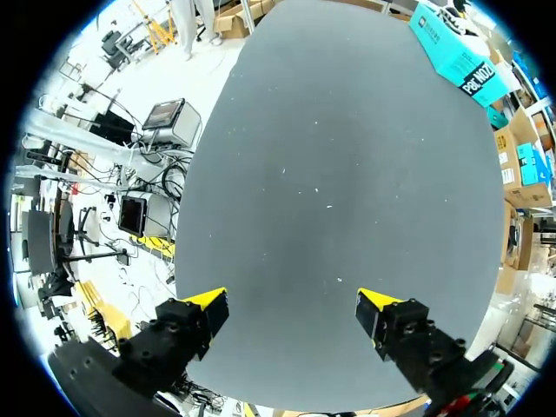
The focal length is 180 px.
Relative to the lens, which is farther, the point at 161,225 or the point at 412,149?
the point at 161,225

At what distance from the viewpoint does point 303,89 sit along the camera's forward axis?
0.782 ft

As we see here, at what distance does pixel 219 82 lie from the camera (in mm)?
1023

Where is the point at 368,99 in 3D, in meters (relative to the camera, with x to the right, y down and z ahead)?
(0.131, -0.203, 0.232)

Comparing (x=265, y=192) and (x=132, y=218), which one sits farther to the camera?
(x=132, y=218)

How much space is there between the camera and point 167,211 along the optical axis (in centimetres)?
86.0

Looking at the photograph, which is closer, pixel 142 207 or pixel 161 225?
pixel 142 207

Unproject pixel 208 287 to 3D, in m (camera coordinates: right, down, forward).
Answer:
(-0.119, 0.096, 0.238)

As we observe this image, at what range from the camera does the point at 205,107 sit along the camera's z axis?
3.283 feet

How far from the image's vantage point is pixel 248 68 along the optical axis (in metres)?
0.247

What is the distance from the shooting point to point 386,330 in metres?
0.066

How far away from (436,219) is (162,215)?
110.6 cm

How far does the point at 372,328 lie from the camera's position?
78 millimetres

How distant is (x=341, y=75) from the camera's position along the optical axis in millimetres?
236

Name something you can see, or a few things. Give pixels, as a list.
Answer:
- teal shoebox [456, 52]

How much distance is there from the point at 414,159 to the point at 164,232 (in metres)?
1.123

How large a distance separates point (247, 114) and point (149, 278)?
1.429 meters

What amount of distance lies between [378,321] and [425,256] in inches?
8.64
